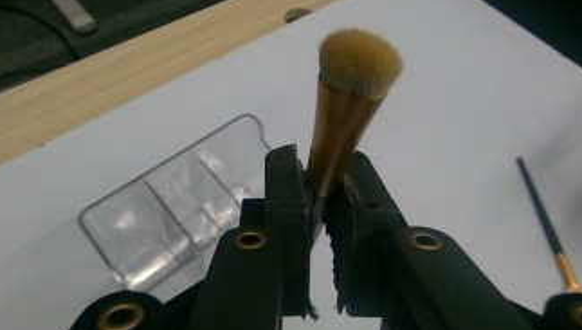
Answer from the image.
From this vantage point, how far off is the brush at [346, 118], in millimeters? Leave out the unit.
71
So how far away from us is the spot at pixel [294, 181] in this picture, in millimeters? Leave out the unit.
91
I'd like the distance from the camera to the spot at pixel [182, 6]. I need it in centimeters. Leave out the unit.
140.9
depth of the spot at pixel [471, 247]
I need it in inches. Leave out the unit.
14.5
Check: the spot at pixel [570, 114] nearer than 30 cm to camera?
No
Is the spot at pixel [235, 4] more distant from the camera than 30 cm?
Yes
